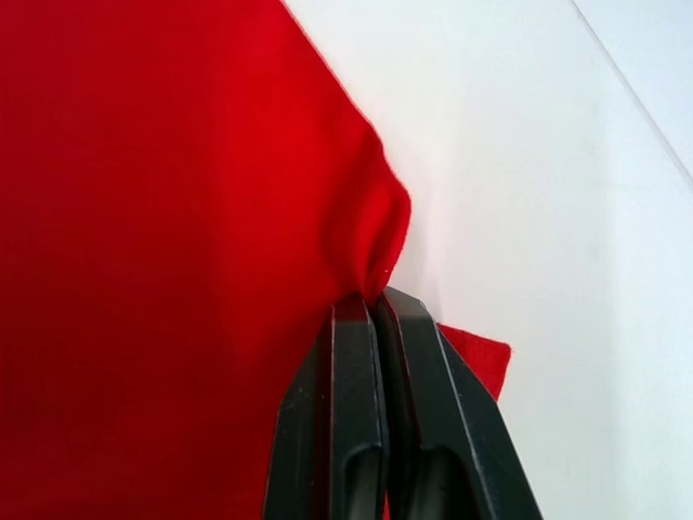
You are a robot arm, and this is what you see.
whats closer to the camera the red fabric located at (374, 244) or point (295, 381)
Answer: point (295, 381)
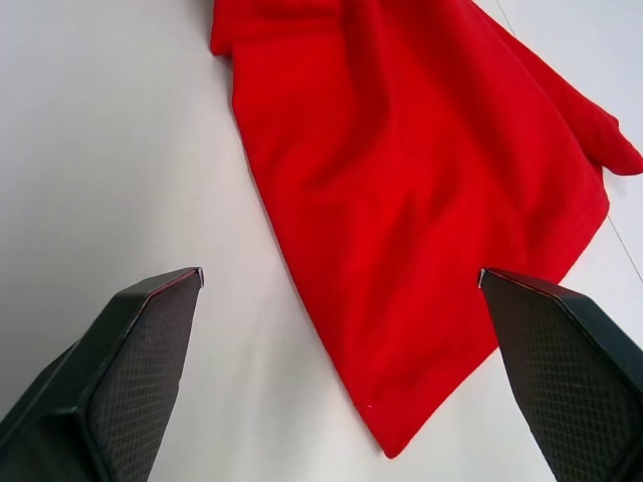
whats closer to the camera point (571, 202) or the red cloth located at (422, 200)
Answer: the red cloth located at (422, 200)
